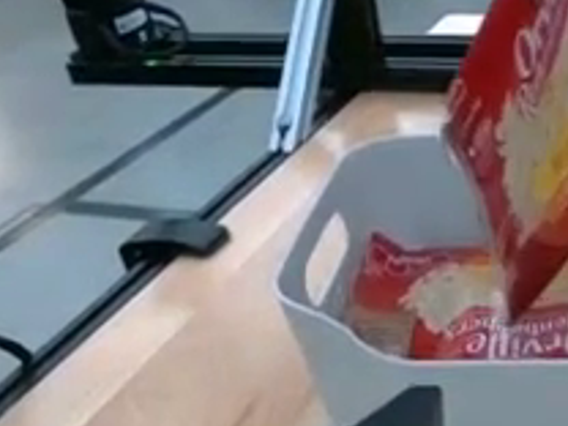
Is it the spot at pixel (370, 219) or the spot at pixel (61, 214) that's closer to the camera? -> The spot at pixel (370, 219).
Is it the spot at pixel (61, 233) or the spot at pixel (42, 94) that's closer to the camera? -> The spot at pixel (61, 233).
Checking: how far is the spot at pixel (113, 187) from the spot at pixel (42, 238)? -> ~0.9 ft.
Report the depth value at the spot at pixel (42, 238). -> ~7.8 ft.
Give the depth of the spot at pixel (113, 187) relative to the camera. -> ~8.4 ft.
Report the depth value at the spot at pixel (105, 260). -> ~7.2 ft.
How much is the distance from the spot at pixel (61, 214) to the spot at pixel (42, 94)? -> ~3.1 ft.
